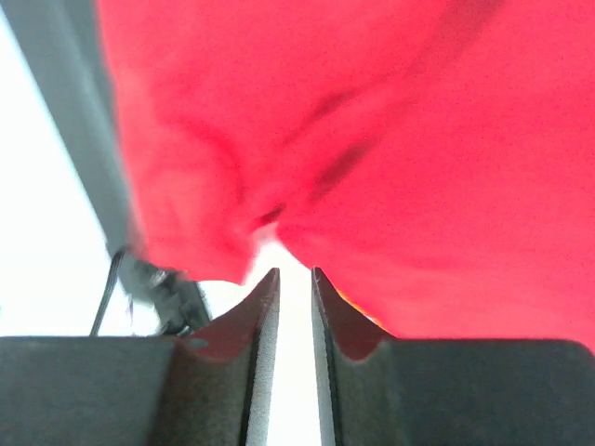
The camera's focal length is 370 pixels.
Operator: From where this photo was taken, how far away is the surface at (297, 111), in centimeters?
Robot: 20.8 cm
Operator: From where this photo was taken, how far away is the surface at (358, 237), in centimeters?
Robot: 23.1 cm
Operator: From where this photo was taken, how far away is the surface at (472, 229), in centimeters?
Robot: 20.8 cm
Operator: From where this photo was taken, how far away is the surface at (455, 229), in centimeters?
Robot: 21.1 cm
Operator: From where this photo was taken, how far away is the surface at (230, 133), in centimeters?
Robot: 22.5 cm
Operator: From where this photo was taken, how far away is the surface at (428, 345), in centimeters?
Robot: 3.3 cm
